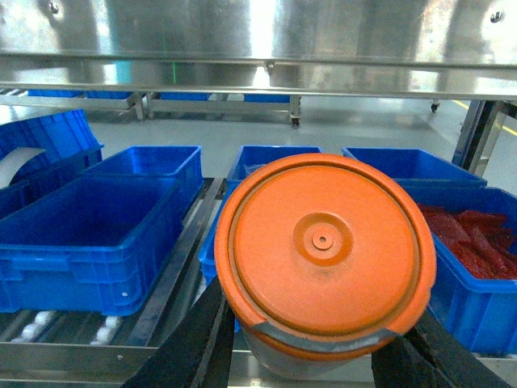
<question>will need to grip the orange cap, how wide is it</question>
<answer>The estimated width of the orange cap is 43 millimeters.</answer>
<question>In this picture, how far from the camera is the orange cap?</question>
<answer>The orange cap sits 66 millimeters from the camera.</answer>
